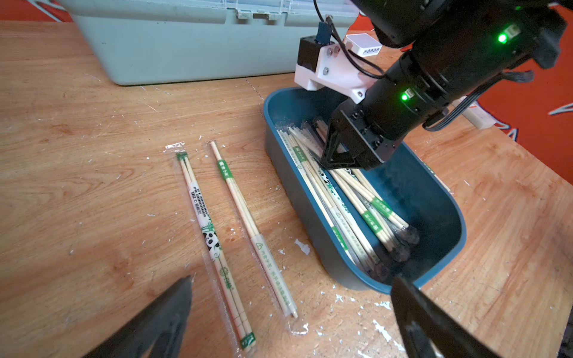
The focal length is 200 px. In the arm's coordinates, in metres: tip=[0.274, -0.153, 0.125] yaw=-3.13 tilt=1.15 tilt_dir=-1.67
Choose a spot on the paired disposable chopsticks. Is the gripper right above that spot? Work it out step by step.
Paired disposable chopsticks: at (338, 198)
Where the gripper would land: (261, 312)
Offset right in the picture: about 0.087 m
Offset up in the picture: about 0.116 m
Picture right, in the arm's axes = (cos(yaw), sin(yaw)) = (cos(-3.13), sin(-3.13)) = (-1.000, -0.012)
Picture up, in the arm's axes = (-sin(yaw), cos(yaw)) = (0.012, -1.000)
Move = offset right * picture right + offset up * picture up = 0.087 * (-1.000, -0.012) + 0.116 * (0.012, -1.000) = (-0.086, -0.117) m
Goal = tip + move = (0.274, -0.153) + (-0.086, -0.117) = (0.188, -0.270) m
Length of the move = sqrt((-0.086)^2 + (-0.117)^2) = 0.145 m
Lined up (within 0.02 m)? 0.145 >= 0.02, so no
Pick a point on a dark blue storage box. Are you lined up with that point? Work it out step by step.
Dark blue storage box: at (434, 198)
Where the gripper would land: (261, 312)
Offset right in the picture: about 0.192 m
Offset up in the picture: about 0.107 m
Picture right, in the arm's axes = (cos(yaw), sin(yaw)) = (cos(-3.13), sin(-3.13)) = (-1.000, -0.012)
Picture up, in the arm's axes = (-sin(yaw), cos(yaw)) = (0.012, -1.000)
Move = offset right * picture right + offset up * picture up = 0.192 * (-1.000, -0.012) + 0.107 * (0.012, -1.000) = (-0.191, -0.109) m
Goal = tip + move = (0.274, -0.153) + (-0.191, -0.109) = (0.083, -0.262) m
Length of the move = sqrt((-0.191)^2 + (-0.109)^2) = 0.220 m
Lined up (within 0.02 m)? 0.220 >= 0.02, so no
